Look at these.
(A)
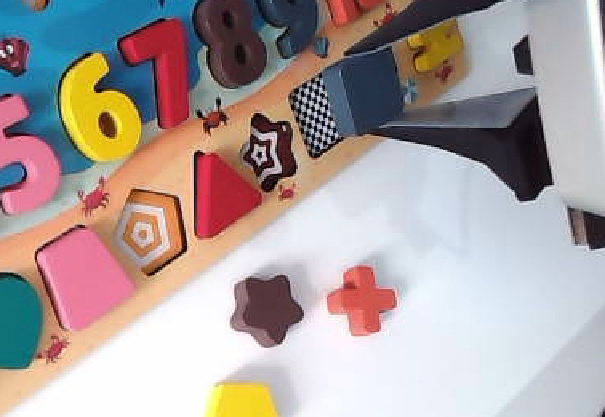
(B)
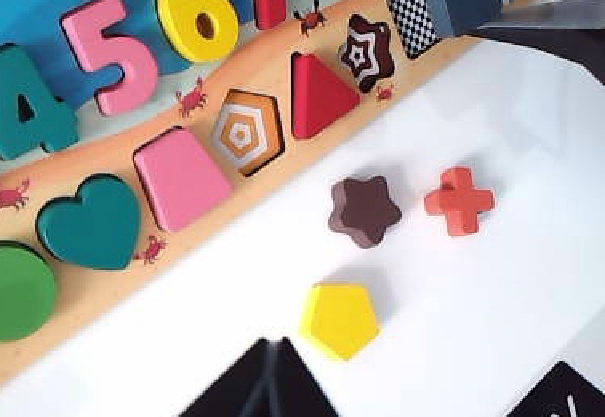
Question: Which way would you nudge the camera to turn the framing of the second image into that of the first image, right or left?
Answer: Right

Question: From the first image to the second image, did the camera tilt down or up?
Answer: Down

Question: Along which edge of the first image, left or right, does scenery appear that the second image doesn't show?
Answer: Right

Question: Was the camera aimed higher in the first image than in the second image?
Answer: Yes

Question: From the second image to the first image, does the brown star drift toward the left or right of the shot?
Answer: Left

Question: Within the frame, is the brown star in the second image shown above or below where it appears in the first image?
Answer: Above

